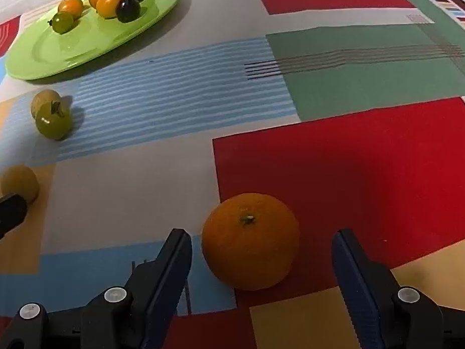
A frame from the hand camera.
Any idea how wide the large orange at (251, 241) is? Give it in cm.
3.9 centimeters
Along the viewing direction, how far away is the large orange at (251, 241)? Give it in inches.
4.3 inches
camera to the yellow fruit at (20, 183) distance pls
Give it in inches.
5.8 inches
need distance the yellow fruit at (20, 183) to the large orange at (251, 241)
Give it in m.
0.150 meters
